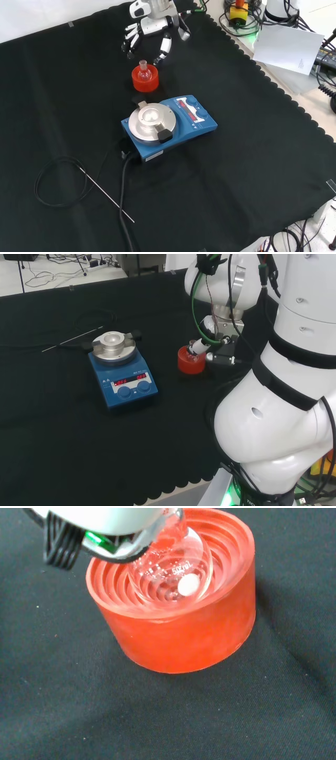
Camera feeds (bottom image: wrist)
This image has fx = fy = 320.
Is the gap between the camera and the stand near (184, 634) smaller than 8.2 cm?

no

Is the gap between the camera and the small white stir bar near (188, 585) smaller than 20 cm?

yes

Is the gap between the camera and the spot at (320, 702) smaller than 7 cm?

no

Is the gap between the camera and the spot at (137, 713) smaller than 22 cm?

yes

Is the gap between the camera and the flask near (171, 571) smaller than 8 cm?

no

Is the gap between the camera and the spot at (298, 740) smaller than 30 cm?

yes

